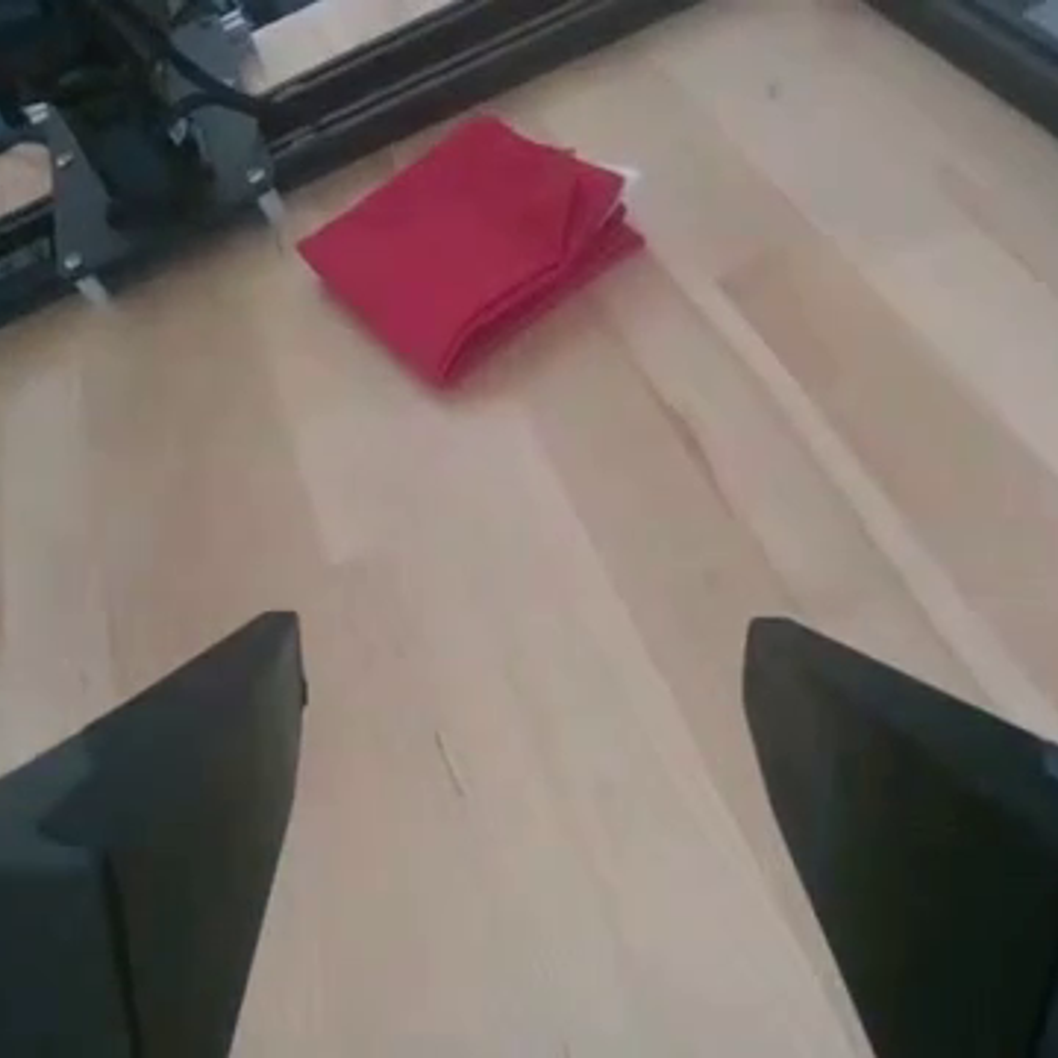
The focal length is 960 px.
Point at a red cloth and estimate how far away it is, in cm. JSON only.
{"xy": [489, 230], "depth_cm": 41.4}
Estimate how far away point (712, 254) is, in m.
0.397
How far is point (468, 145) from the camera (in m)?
0.449
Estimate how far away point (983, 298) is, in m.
0.344
